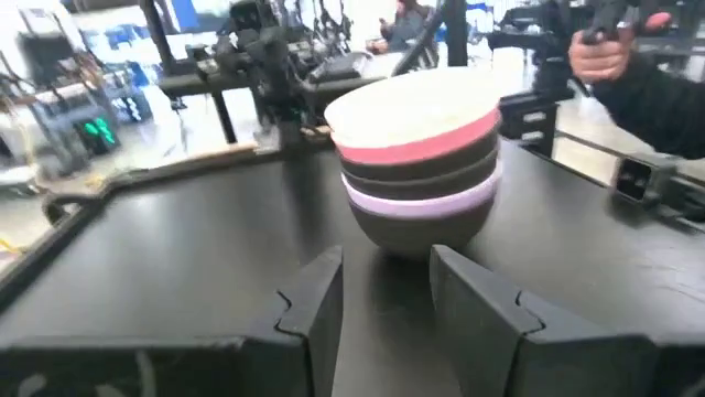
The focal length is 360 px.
Does the camera see the surface at (53, 47) from a shorter distance than the surface at (271, 254)? Write 1 for yes and 0 for no.

0

What depth would a depth sensor at the camera report for the surface at (256, 228)? Give it in millimetres. Roughly is fine. Reply in plain English.

It's roughly 478 millimeters from the lens.

How far is the surface at (192, 217) from where the picture was taken? Give it in millimetres. Roughly is fine. Reply in plain English.

It's 534 millimeters away.

How much distance lies between the surface at (256, 228) and the surface at (599, 75), point to point? Give it in millimetres. Roughly is fine. Reply in plain English.

Approximately 627 millimeters.

Along the optical axis, what's the offset from the surface at (599, 75) to the surface at (66, 90)? Give it in millimetres. Roughly is fine. Reply in plain English.

3181 millimeters more distance.

Give the depth of the surface at (638, 248) relative to the camera. Give it in millimetres. Roughly is fine. Reply in plain English.

Looks like 332 millimeters.

how far is it the surface at (53, 47) to the surface at (271, 254)
Give it in millimetres. Roughly is fine. Reply in plain English.

My estimate is 4896 millimeters.

what is distance between the surface at (638, 248) and the surface at (192, 217)
Give it in millimetres. Roughly is fine. Reply in plain English.

550 millimeters

